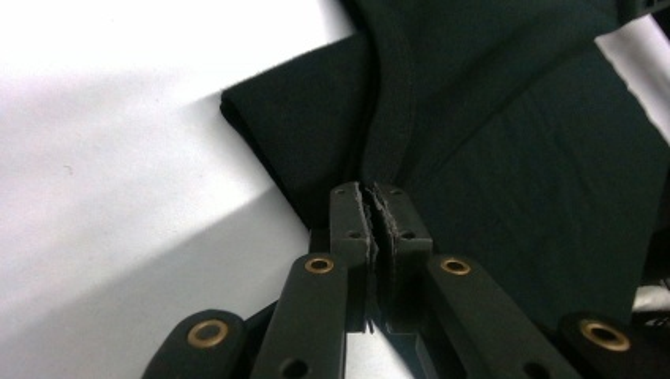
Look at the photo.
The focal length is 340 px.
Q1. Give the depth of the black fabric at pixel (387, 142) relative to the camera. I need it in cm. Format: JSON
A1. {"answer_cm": 13.4}

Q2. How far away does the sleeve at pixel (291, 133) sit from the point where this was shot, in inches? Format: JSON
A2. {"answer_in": 4.3}

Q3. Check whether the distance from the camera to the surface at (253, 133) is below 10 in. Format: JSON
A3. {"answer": true}

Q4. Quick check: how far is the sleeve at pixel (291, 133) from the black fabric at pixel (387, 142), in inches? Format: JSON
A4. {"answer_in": 1.7}

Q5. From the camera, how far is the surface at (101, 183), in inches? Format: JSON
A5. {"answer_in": 3.8}

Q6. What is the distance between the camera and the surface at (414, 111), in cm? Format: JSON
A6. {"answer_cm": 15.6}

